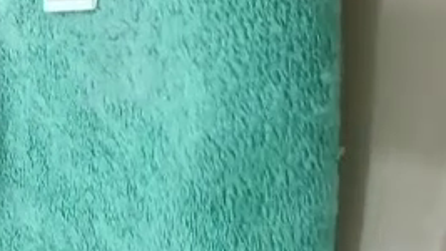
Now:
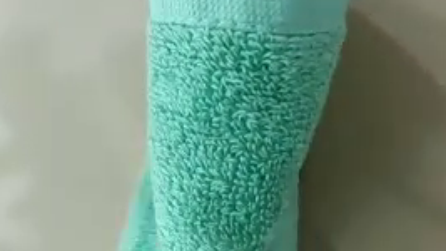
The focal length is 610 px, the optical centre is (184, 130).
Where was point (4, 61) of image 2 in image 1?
out of view
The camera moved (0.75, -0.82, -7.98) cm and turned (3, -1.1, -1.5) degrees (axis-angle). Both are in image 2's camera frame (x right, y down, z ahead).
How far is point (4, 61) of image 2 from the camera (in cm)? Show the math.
Same point in image 1: out of view, so can't triangulate
Depth ≈ 40.9 cm
